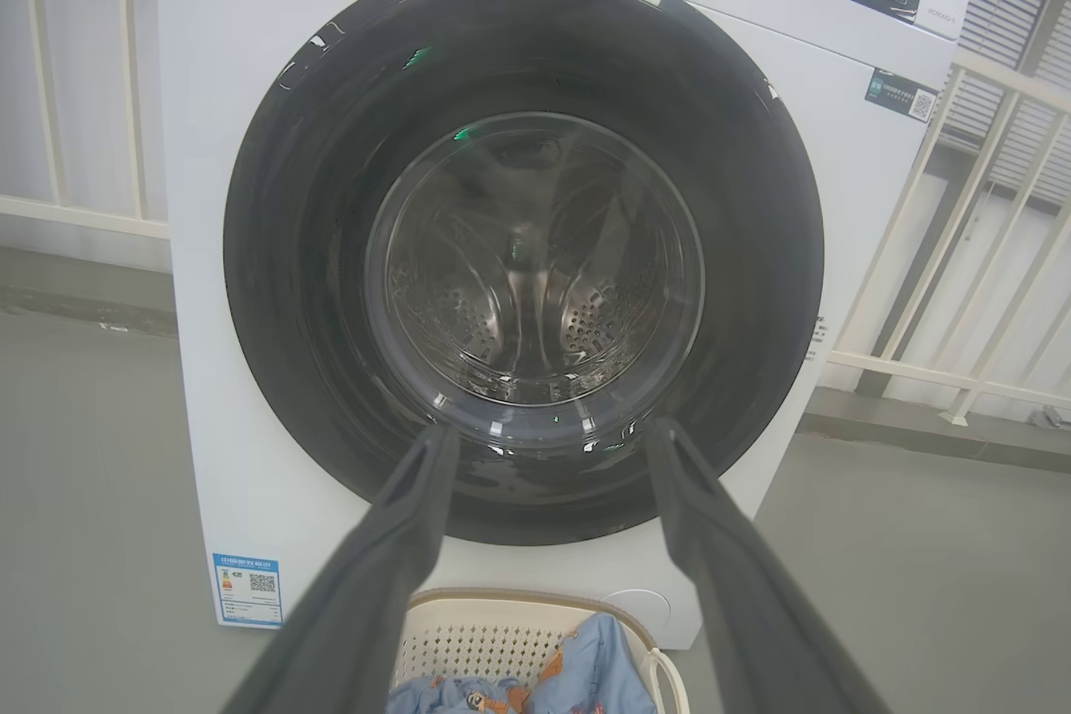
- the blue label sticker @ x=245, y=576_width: 70 millimeters
